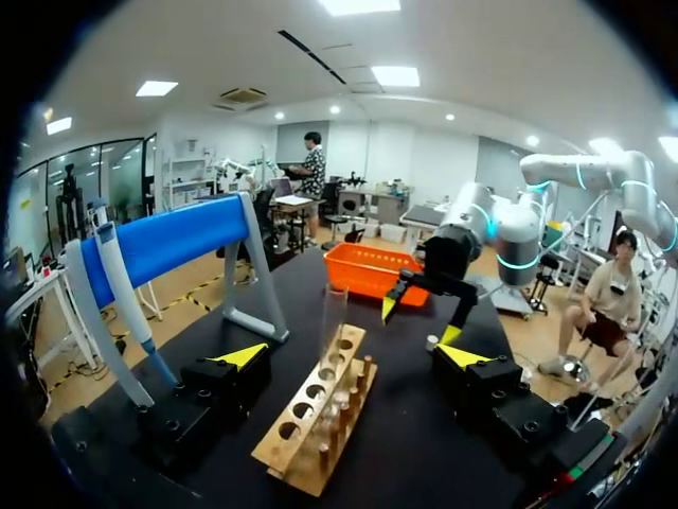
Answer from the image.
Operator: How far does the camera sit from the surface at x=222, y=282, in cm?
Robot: That's 204.7 centimetres.
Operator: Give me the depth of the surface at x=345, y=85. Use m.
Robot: Around 2.801 metres.
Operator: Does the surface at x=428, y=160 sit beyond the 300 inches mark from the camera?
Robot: no
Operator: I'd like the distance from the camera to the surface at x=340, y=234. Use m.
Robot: Approximately 3.902 metres.
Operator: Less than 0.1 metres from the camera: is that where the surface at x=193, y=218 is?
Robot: no
